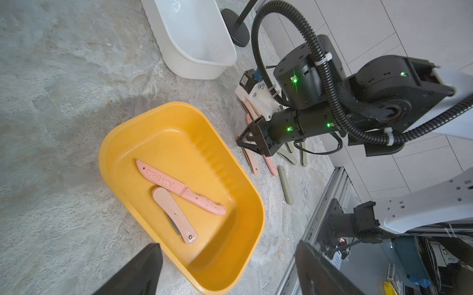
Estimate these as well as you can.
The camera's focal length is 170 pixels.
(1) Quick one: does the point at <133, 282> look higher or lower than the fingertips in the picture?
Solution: Lower
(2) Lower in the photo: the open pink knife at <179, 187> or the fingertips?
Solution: The fingertips
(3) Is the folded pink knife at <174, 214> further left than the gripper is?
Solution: Yes
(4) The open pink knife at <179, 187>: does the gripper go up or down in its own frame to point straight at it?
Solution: Down
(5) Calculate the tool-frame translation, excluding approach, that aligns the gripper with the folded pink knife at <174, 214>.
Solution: 3.3 inches to the left / 4.0 inches down
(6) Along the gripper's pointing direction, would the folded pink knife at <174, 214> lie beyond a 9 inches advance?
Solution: No
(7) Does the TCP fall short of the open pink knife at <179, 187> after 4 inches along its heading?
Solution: Yes
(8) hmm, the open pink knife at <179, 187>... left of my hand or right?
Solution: Left
